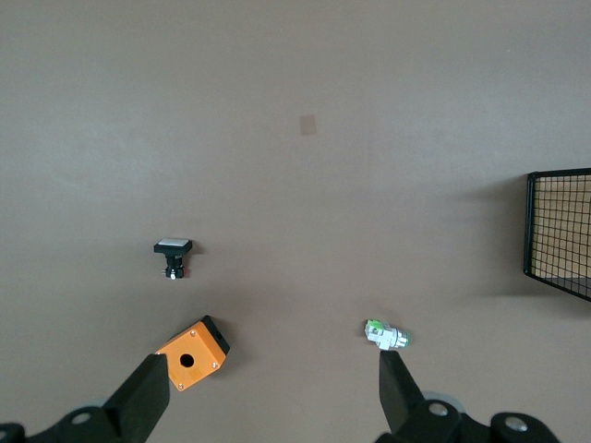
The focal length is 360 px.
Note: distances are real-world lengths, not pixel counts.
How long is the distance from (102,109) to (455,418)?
628 millimetres

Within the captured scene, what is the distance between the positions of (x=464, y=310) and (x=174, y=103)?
0.558 m

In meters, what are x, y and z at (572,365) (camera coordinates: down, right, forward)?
(0.219, 0.431, 0.558)

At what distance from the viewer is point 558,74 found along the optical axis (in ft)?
1.688

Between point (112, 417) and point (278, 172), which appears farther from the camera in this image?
point (278, 172)

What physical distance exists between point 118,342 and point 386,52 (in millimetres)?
634

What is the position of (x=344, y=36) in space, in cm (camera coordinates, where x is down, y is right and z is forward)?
(-28.0, 6.9, 52.7)

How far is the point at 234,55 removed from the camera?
540 mm

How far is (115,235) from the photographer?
1.910 feet

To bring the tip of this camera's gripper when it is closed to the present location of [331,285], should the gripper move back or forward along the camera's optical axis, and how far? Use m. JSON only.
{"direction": "forward", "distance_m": 0.404}

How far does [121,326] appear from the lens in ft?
1.965

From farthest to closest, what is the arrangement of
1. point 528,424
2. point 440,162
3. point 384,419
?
1. point 384,419
2. point 440,162
3. point 528,424

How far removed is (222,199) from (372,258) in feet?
0.833

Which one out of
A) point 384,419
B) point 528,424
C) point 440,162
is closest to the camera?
point 528,424

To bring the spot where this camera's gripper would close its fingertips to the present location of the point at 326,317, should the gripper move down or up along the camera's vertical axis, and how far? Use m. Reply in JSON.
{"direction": "down", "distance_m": 0.086}

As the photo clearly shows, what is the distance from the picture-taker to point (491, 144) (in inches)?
20.88

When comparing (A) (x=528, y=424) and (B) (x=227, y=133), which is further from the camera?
(B) (x=227, y=133)

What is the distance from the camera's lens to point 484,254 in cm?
54.8

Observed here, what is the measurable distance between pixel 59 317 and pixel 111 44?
45.6 cm

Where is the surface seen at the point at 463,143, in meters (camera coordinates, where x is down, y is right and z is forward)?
(-0.123, 0.246, 0.533)

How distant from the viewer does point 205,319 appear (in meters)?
0.574

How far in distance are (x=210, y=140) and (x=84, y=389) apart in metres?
0.481

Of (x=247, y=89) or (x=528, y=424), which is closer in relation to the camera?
(x=528, y=424)

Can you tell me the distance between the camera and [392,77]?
529 millimetres

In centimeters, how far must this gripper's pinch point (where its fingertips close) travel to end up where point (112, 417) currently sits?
7.2

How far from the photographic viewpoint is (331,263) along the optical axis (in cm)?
56.5

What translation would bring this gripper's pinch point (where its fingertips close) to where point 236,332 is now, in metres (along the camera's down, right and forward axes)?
(0.114, -0.091, 0.423)
